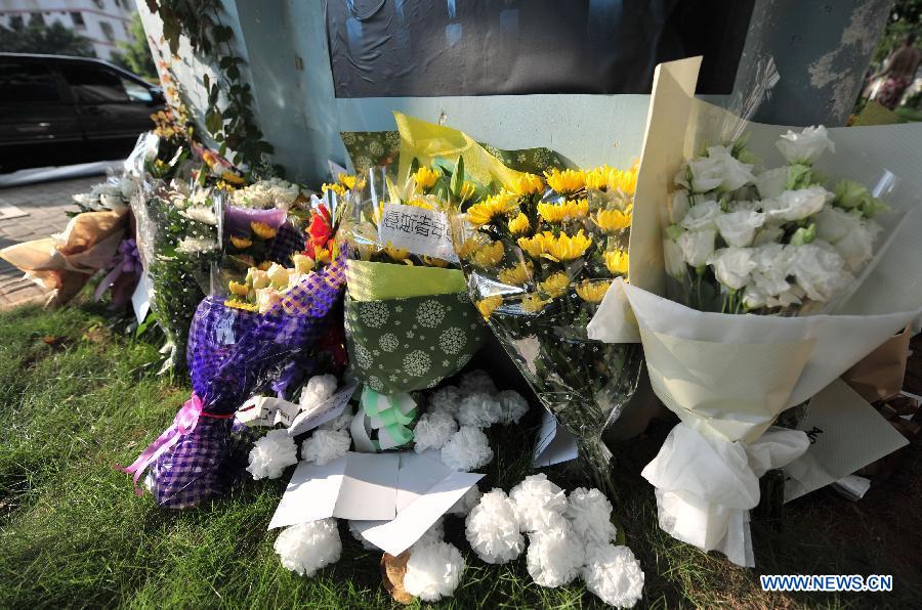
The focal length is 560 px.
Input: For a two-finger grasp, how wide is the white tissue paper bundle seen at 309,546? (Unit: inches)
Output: ~3.1 in.
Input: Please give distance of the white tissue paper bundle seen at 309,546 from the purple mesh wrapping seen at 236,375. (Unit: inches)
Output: ~10.6 in.
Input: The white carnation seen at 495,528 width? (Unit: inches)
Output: ~3.5 in.
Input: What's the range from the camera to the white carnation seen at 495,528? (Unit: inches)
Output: ~26.8 in.
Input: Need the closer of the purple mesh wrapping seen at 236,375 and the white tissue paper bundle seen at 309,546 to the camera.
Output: The white tissue paper bundle.
